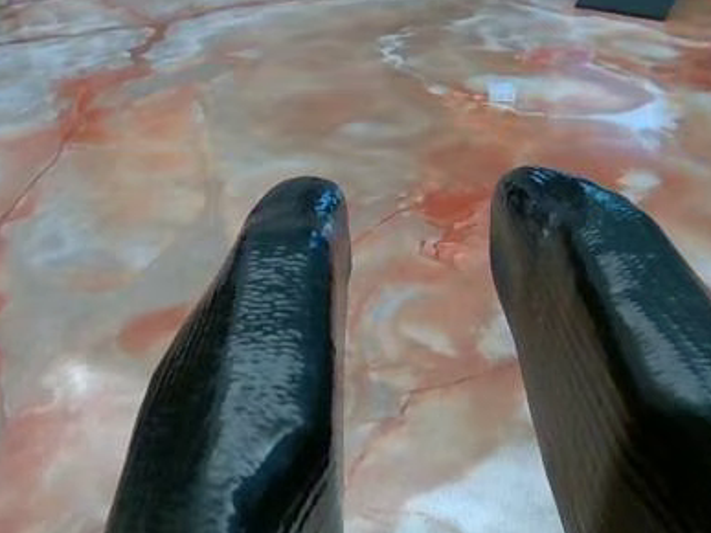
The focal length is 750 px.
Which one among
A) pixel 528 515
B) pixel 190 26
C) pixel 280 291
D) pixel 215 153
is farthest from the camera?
pixel 190 26

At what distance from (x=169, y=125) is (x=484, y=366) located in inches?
9.53

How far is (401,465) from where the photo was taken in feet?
0.65

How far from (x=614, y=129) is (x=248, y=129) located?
0.18m

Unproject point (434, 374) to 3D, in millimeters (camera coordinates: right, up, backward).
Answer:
(24, -32, -227)

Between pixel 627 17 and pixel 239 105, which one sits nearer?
pixel 239 105

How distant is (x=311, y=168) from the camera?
34.4cm

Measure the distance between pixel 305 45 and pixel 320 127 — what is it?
14.2 centimetres

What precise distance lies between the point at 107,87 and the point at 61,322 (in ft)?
0.79

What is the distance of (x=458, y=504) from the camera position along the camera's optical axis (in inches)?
7.39

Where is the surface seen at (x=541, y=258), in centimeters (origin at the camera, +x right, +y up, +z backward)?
(2.0, 0.1, -7.9)

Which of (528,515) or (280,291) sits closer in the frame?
(280,291)

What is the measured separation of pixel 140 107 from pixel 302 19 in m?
0.18

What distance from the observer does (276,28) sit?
20.94 inches

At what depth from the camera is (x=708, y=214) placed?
293 millimetres

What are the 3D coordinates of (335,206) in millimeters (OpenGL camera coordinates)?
(-3, 7, -89)

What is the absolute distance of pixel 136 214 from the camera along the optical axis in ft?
1.05

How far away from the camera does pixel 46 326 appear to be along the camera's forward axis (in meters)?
0.26

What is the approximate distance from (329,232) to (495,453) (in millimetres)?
137

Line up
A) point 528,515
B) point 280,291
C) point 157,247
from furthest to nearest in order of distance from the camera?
point 157,247 → point 528,515 → point 280,291

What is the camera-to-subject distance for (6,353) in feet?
0.82

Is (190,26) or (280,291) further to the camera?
(190,26)

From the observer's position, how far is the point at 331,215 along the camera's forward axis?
0.09m
